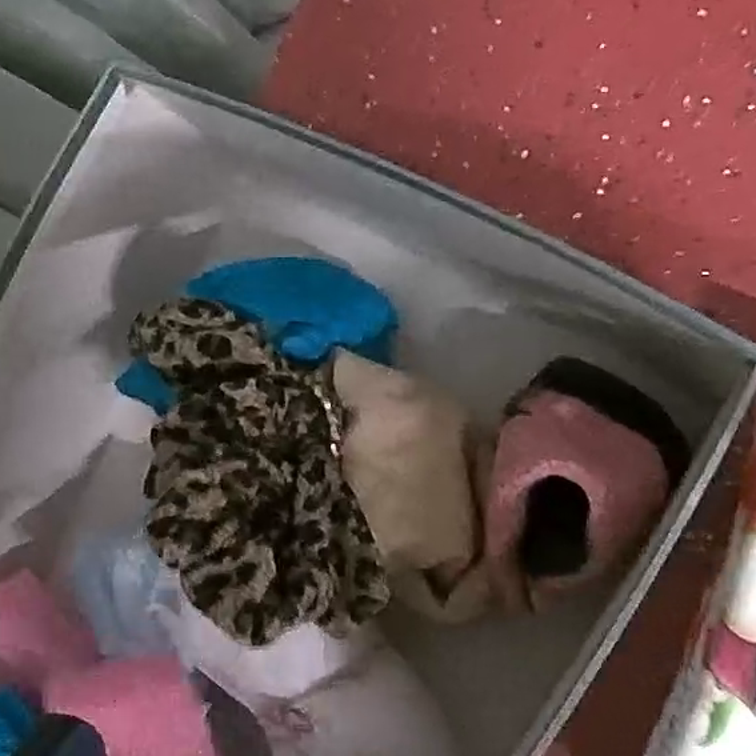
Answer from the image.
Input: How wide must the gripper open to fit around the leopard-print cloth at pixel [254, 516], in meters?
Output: 0.059 m
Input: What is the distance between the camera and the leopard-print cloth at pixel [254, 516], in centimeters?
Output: 23.0 cm
